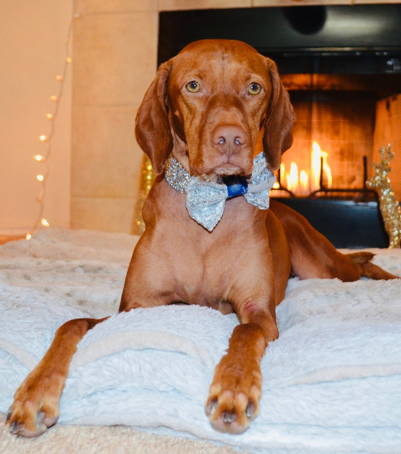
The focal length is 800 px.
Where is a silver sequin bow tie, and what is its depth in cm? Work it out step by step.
Location: (219, 190)
Edges: (170, 185), (271, 187)
Span in the image = sqrt((271 - 170)^2 + (187 - 185)^2) = 101 px
True span: about 12.3 cm
Distance = focal length * true span / span in the image = 800 * 12.3 / 101 = 97.4 cm
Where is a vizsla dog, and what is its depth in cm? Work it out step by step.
Location: (205, 230)
Edges: (42, 432), (260, 56)
Span in the image = sqrt((260 - 42)^2 + (432 - 56)^2) = 435 px
True span: about 52.0 cm
Distance = focal length * true span / span in the image = 800 * 52.0 / 435 = 95.6 cm
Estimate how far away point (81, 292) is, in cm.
107.5
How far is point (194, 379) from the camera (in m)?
0.763
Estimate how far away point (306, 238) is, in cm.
125.7
